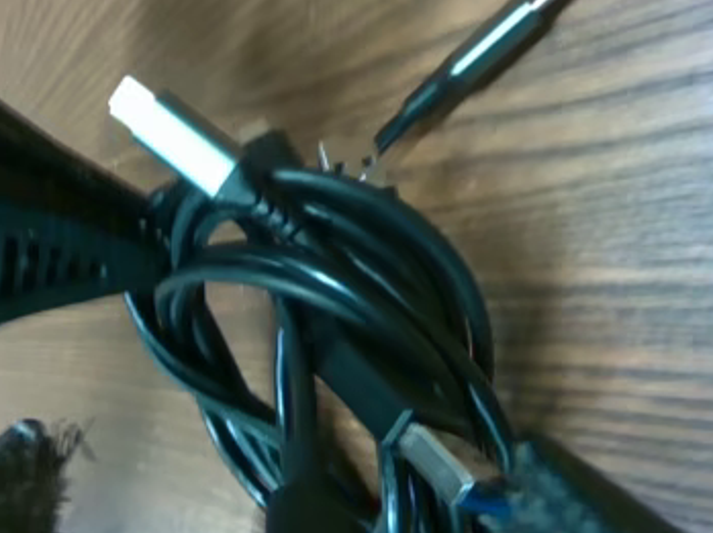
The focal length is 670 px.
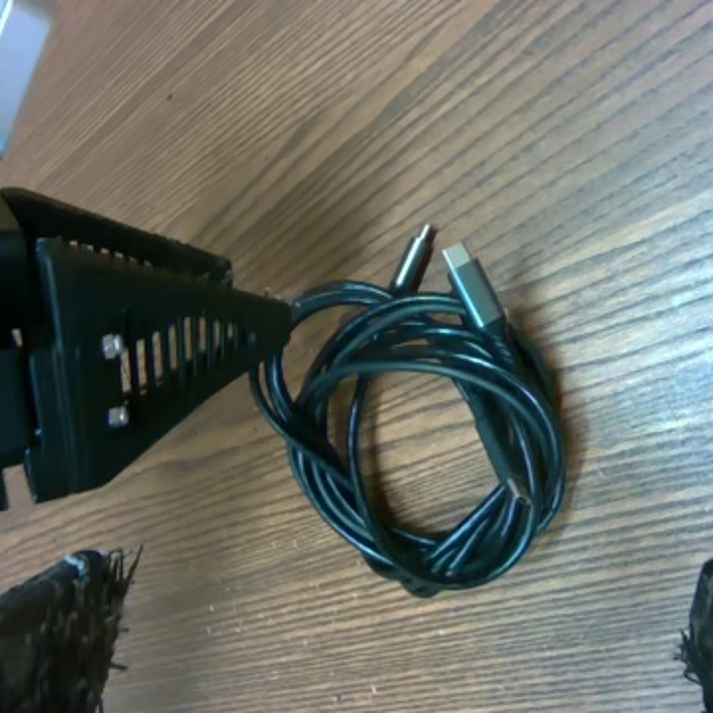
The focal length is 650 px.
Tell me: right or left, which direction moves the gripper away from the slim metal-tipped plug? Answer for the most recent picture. Left.
